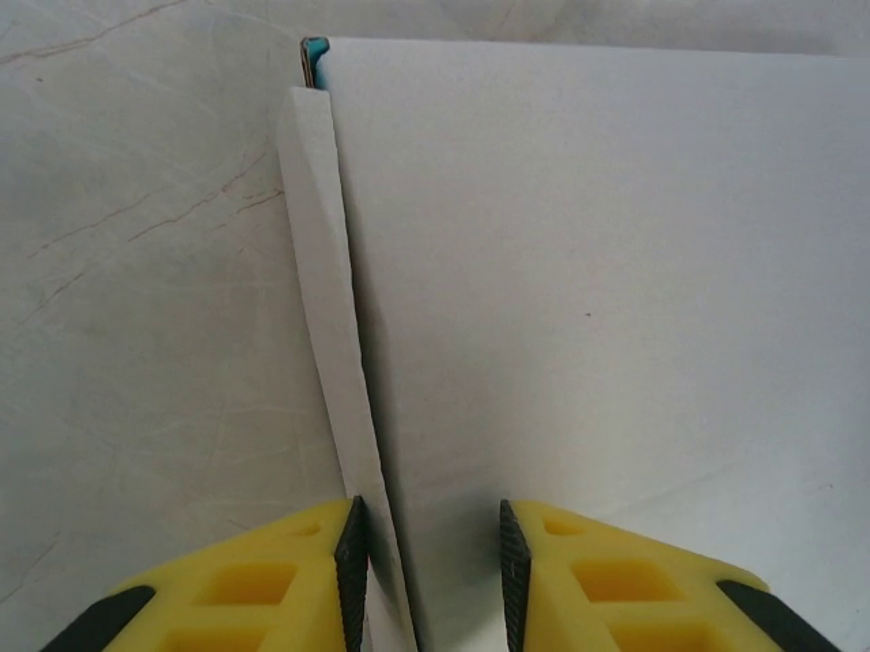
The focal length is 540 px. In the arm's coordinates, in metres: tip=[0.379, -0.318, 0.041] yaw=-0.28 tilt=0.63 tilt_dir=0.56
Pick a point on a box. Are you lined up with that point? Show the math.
Box: pixel (585, 261)
Spot straight below the gripper: (431, 529)
Offset right in the picture ~ 0.040 m
Offset up in the picture ~ 0.050 m
Picture right, in the arm's axes = (cos(yaw), sin(yaw)) = (cos(-0.28), sin(-0.28)) = (0.961, -0.276)
Picture up, in the arm's axes = (-sin(yaw), cos(yaw)) = (0.276, 0.961)
Move = offset right * picture right + offset up * picture up = 0.040 * (0.961, -0.276) + 0.050 * (0.276, 0.961) = (0.052, 0.037) m
New position = tip + move = (0.379, -0.318) + (0.052, 0.037) = (0.431, -0.281) m
Length of the move = sqrt(0.052**2 + 0.037**2) = 0.064 m
Lined up (within 0.02 m)? 0.064 >= 0.02, so no
